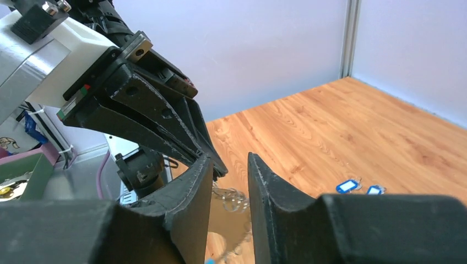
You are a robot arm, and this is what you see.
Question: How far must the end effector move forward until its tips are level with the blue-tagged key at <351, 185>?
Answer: 0.144 metres

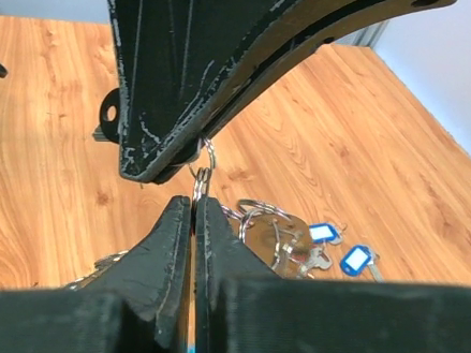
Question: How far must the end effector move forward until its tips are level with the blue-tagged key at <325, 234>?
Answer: 0.181 metres

